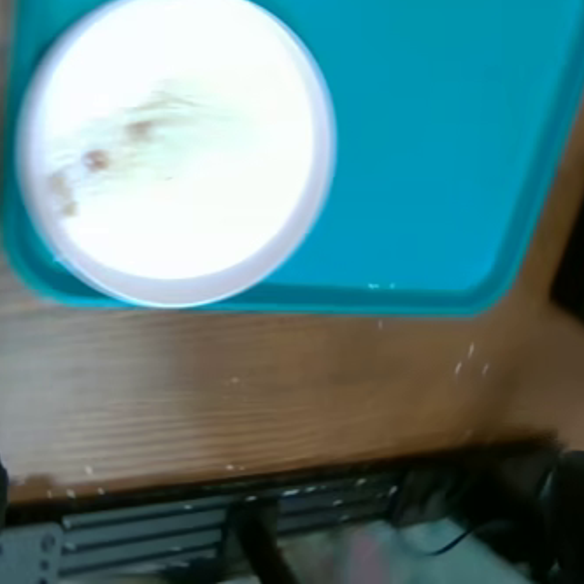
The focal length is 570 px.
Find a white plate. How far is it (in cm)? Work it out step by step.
Location: (190, 249)
Edge pixels: (18, 147), (334, 147)
Size in the image = 334 − 18 = 316 px
Real size ≈ 18.9 cm
Depth = focal length × real size / size in the image = 570 × 18.9 / 316 = 34.1 cm
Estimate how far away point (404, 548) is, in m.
0.559
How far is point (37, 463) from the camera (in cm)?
38.7
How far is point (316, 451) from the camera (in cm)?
50.1
